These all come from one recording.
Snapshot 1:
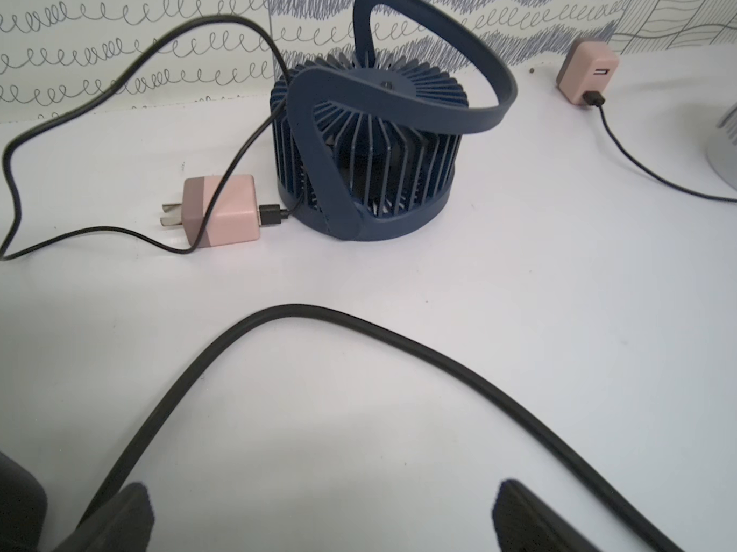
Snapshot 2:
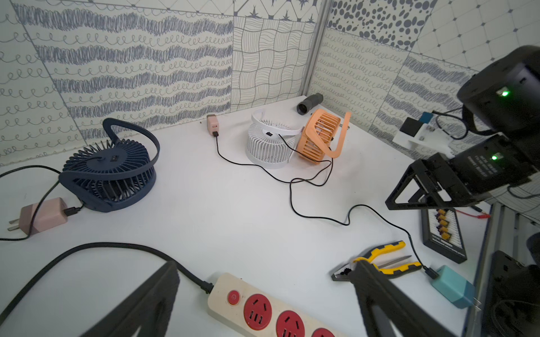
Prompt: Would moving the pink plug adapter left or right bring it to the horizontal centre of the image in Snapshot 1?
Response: left

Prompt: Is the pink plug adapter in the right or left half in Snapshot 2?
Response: left

